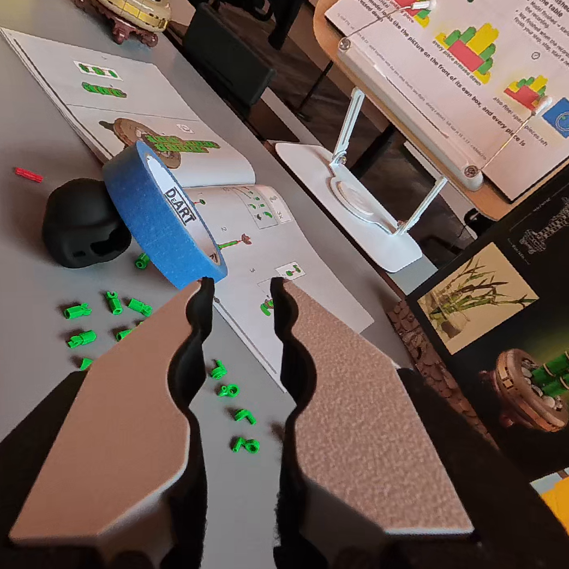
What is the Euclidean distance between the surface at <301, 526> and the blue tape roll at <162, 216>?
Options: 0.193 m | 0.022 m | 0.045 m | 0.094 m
0.193 m

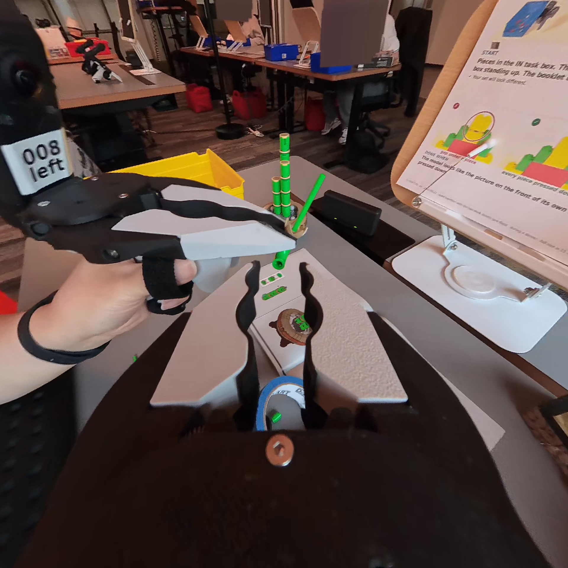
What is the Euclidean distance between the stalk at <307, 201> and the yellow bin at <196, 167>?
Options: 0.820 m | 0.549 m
0.549 m

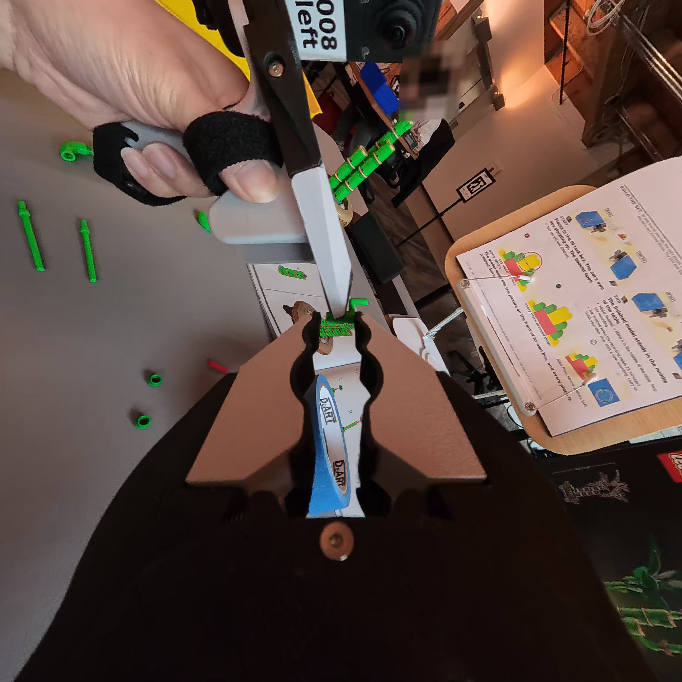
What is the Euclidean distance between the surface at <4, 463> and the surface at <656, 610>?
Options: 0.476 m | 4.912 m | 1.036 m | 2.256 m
0.476 m

